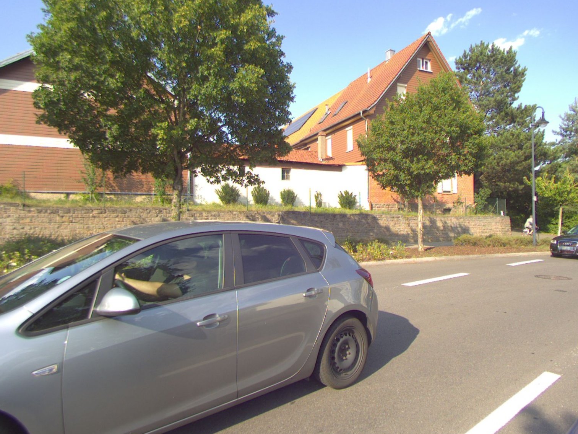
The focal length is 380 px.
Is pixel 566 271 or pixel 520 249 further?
pixel 520 249

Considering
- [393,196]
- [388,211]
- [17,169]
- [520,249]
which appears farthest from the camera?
[393,196]

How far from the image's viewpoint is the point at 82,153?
10.3 meters

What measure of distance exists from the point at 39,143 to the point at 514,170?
3462 centimetres

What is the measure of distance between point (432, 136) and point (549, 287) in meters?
7.35

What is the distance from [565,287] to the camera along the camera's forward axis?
26.9ft

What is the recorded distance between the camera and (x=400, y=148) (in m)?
14.5

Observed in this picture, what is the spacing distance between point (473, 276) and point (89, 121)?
10367 millimetres

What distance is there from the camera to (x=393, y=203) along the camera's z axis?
26.5 m

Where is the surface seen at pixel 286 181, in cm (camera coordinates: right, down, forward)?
(-14, -218, 2404)

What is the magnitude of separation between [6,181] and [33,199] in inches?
104

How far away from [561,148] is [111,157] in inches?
1472

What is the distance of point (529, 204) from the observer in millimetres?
42662

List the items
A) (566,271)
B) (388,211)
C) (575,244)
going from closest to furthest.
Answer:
(566,271)
(575,244)
(388,211)

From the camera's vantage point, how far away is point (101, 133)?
9.62m

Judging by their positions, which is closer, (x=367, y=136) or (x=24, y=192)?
(x=367, y=136)

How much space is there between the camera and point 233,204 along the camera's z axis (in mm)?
22538

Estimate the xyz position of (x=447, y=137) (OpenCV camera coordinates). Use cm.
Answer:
(590, -285, 1395)

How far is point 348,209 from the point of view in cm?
2258

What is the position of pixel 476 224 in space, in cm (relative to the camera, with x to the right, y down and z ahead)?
(1275, 48, 2552)

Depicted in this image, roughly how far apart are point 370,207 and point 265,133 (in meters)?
14.7

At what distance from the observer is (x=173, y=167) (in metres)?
10.7

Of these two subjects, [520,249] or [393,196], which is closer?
[520,249]
